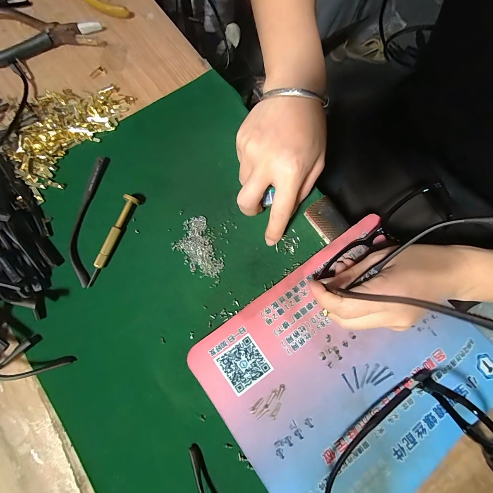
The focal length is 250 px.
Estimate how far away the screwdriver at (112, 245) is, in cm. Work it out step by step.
Edge pixels: (132, 195), (90, 286)
Real size across the view ≈ 9.6 cm
Apparent size = √((132 − 90)² + (286 − 195)²) = 100 px
Depth = focal length × real size ÷ apparent size = 250 × 9.6 ÷ 100 = 24.0 cm
